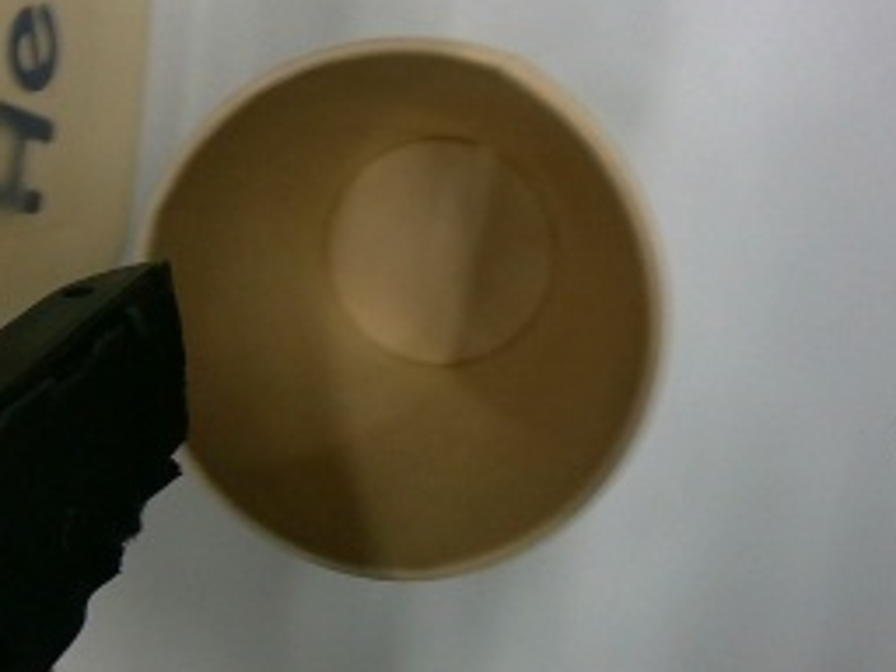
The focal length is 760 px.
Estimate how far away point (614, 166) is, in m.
0.096
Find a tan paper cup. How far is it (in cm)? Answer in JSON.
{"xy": [400, 239], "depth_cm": 18.1}
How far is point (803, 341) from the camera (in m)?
0.183
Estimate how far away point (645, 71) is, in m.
0.175
